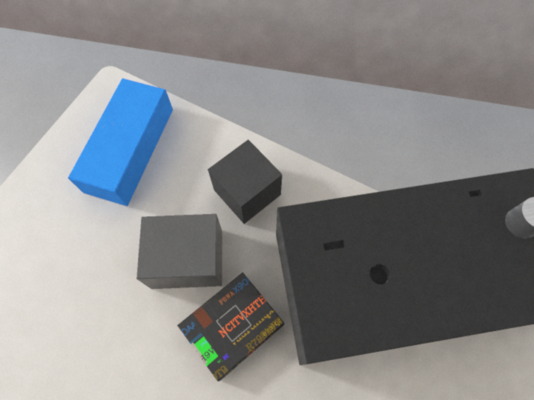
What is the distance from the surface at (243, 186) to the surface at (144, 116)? roughly 10.5 cm
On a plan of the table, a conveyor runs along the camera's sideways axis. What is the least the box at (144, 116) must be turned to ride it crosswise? roughly 18°
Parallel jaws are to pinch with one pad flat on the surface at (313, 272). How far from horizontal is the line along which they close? roughly 90°
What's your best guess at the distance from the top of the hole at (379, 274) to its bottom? roughly 0.7 cm
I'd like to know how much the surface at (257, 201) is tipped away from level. roughly 90°
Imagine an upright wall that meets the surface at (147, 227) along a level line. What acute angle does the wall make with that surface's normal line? roughly 0°
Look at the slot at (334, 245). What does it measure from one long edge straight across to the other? roughly 0.5 cm
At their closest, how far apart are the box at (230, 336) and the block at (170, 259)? roughly 0.5 cm
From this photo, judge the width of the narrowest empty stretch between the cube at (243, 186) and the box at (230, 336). roughly 4.2 cm
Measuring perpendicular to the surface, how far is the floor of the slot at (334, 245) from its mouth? roughly 0.4 cm
